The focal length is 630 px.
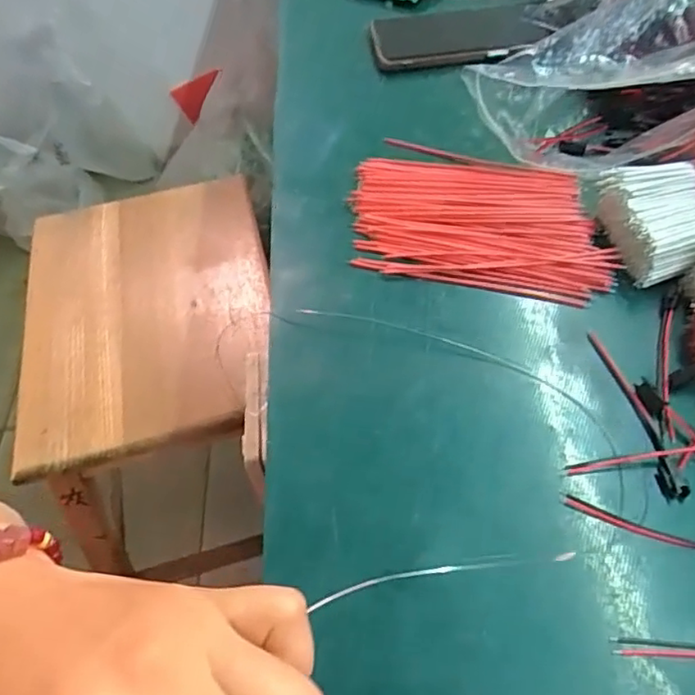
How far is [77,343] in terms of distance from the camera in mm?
648

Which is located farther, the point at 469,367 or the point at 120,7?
the point at 120,7

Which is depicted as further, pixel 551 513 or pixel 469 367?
pixel 469 367

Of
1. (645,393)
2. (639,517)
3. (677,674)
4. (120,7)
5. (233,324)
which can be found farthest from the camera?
(120,7)

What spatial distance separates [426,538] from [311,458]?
0.220 ft

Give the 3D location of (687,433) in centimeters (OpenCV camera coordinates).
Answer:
(16.8, 4.2, 31.3)

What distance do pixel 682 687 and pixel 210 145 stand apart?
4.042ft

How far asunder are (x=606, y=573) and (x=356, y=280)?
206 millimetres

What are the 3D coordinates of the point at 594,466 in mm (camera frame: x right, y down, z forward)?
(120, 58, 308)

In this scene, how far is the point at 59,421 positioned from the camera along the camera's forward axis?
0.579 meters

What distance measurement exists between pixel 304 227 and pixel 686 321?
23.8 cm

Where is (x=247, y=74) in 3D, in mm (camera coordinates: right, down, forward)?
(-194, -532, 1229)

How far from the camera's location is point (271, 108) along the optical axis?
123.4 cm

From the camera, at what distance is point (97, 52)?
4.400 ft

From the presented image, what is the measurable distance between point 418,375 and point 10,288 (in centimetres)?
132.3

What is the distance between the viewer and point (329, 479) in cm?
30.7

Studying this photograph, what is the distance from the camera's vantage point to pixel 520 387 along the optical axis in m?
0.336

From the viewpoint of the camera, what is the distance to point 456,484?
30.7 cm

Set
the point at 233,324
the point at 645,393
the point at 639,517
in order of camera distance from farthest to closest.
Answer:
the point at 233,324 → the point at 645,393 → the point at 639,517

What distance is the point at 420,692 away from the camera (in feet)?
0.823

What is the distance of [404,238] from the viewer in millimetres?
399

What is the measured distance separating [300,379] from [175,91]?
1.219 m

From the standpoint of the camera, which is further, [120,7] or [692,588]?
[120,7]
